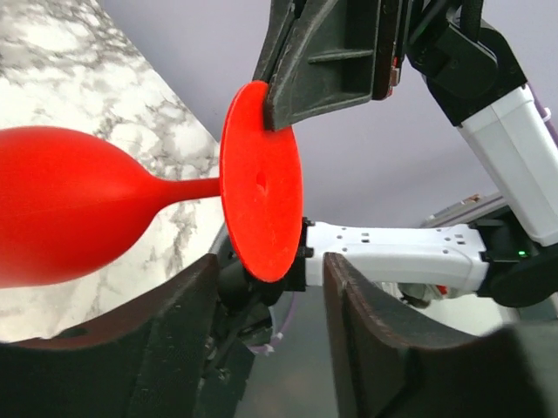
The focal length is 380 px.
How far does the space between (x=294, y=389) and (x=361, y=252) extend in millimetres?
250

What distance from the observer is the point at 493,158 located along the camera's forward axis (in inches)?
12.38

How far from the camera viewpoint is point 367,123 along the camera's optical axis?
65.1cm

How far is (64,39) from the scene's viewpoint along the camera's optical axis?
49.3 centimetres

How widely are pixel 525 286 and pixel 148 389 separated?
0.417m

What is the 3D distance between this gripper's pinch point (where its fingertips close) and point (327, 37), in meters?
0.103

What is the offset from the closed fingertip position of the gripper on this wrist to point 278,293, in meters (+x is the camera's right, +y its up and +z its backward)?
(0.004, -0.075, -0.281)

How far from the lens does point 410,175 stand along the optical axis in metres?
0.690

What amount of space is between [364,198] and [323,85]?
0.582 meters

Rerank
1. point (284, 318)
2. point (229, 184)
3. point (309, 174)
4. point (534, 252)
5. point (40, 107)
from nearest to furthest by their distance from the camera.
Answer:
point (229, 184) < point (534, 252) < point (40, 107) < point (284, 318) < point (309, 174)

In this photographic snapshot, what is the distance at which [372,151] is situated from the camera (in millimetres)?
679

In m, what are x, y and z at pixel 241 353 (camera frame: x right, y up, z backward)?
(-0.048, -0.187, -0.486)

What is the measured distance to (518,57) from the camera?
54.3 centimetres

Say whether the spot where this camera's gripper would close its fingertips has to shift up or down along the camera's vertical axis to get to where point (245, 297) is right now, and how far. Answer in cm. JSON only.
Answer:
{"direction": "down", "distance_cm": 8.6}

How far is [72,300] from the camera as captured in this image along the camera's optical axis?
351 mm

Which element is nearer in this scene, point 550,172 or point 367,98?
point 367,98

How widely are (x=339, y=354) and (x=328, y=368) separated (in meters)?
0.572

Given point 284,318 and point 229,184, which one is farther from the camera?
point 284,318

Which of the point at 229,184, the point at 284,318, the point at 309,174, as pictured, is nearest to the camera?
the point at 229,184

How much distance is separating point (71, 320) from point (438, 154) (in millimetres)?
599

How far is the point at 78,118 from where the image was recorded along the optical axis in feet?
1.483

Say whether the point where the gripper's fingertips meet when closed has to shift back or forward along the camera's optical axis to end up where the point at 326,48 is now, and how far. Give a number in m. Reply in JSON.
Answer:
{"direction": "forward", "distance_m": 0.022}

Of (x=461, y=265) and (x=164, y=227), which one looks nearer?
(x=461, y=265)

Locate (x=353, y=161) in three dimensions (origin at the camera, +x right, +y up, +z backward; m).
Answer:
(0.138, 0.088, -0.698)

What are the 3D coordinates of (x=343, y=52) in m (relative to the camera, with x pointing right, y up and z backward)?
(0.030, 0.073, -0.176)

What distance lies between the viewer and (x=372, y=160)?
0.688m

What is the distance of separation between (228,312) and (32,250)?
0.342 m
